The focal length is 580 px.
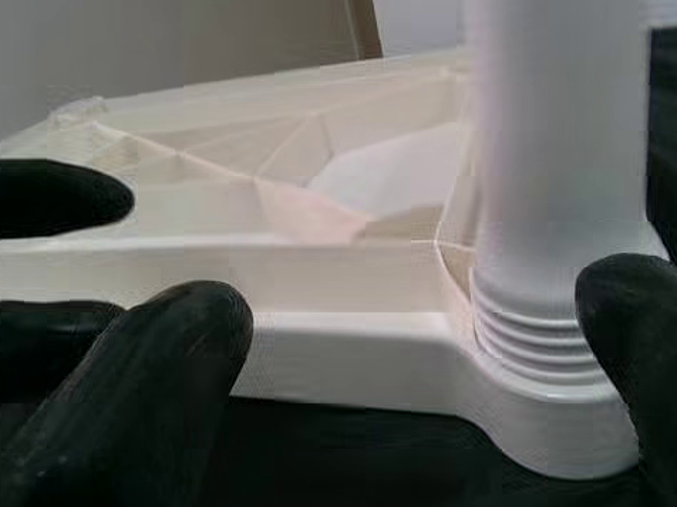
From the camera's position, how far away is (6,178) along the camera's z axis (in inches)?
6.57

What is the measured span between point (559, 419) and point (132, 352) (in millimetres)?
125

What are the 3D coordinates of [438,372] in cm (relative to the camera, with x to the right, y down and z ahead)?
(3.3, 3.9, 18.5)

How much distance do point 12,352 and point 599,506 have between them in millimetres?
154

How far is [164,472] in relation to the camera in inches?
2.71

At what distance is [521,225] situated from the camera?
0.14m

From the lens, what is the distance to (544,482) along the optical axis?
16.6 cm

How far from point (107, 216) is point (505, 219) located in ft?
0.39

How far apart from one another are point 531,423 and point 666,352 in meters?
0.10

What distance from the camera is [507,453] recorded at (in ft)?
0.57

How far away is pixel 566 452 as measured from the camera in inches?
6.31

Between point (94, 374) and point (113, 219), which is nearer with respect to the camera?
point (94, 374)

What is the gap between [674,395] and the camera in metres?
0.07

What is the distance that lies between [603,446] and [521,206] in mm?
74

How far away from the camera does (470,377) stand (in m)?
0.18

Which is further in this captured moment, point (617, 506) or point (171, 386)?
point (617, 506)

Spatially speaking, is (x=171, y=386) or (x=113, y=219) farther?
(x=113, y=219)

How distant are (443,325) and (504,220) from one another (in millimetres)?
48

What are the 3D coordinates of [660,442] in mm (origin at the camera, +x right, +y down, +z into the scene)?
(43, 25, 75)

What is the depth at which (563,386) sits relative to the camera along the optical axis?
0.15 meters

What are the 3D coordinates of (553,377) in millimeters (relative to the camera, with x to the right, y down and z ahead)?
(58, 33, 152)
